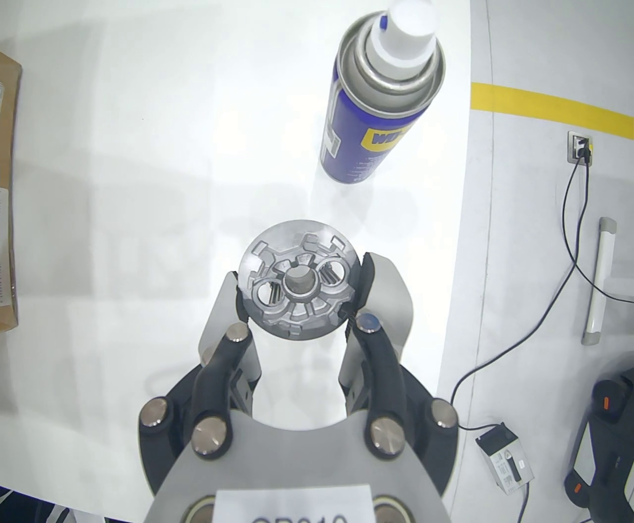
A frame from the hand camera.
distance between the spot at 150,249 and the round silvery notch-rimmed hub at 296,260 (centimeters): 15.1
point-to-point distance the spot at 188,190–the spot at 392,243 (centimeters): 16.5
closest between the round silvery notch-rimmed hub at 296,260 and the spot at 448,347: round silvery notch-rimmed hub at 296,260
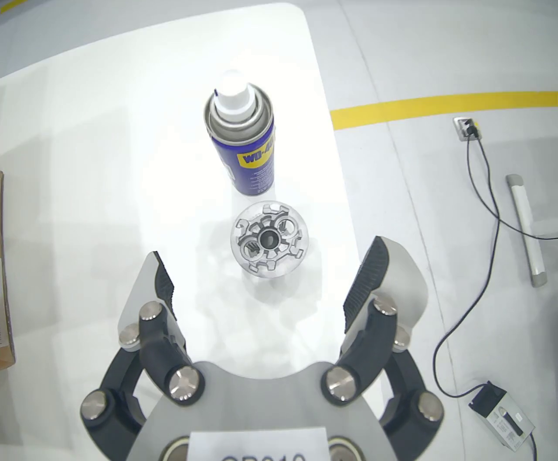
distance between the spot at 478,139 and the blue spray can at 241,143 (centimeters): 125.5
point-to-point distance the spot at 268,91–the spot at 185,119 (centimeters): 9.8
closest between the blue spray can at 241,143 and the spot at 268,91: blue spray can at 241,143
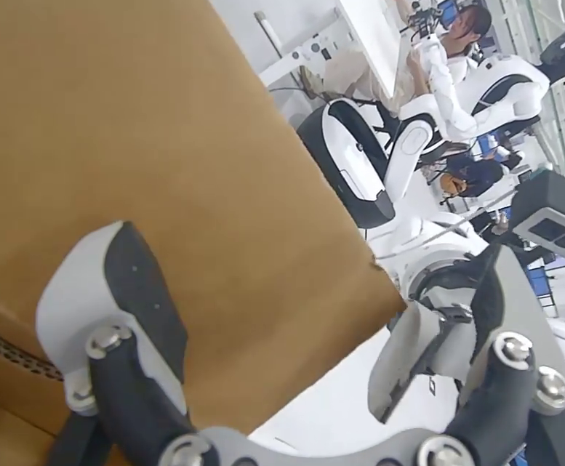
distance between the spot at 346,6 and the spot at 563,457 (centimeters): 138.2
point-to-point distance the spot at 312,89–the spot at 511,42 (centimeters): 550.9
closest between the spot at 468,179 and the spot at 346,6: spot at 346,6
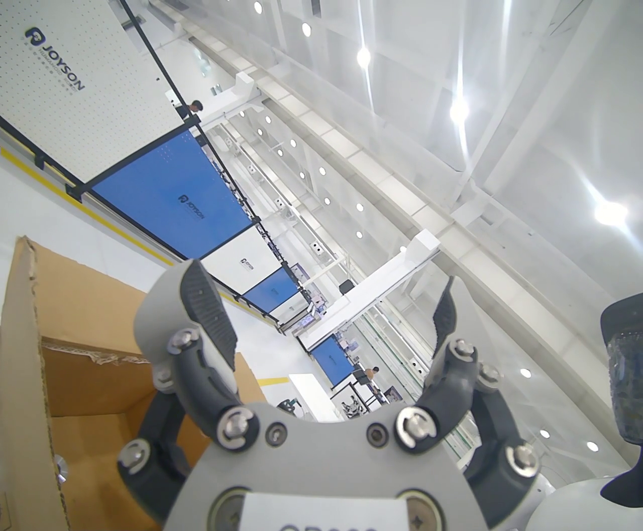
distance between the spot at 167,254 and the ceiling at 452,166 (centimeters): 534.3
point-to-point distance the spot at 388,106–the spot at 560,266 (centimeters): 475.7
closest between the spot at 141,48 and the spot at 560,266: spot at 141,48
